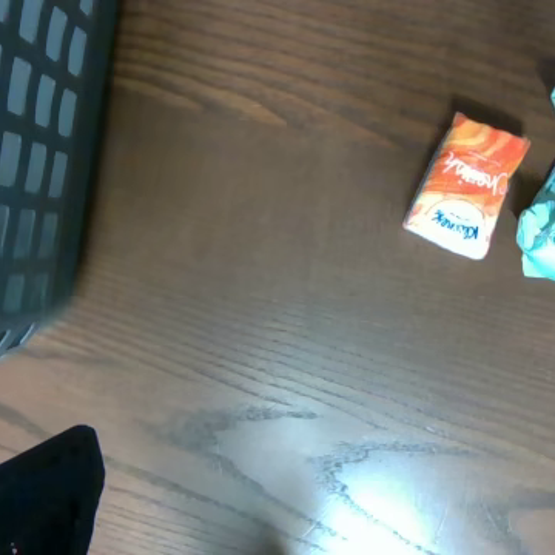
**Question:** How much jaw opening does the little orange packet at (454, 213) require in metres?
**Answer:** 0.046 m

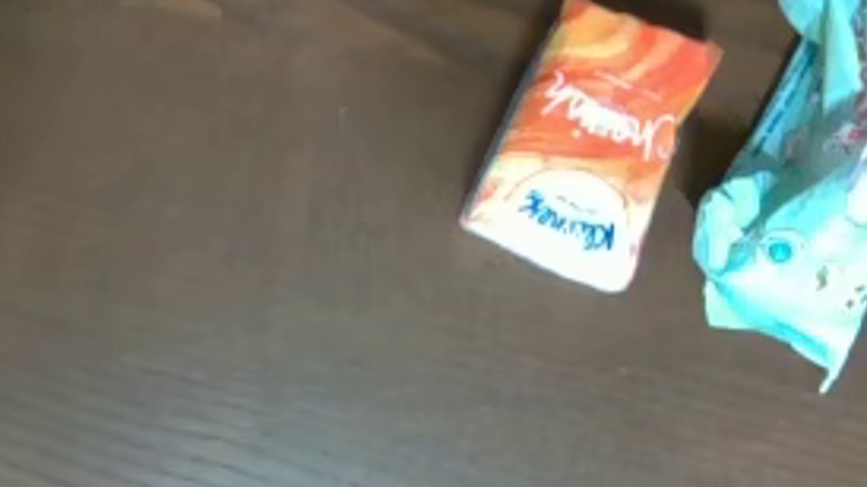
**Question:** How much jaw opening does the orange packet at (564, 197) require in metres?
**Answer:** 0.047 m

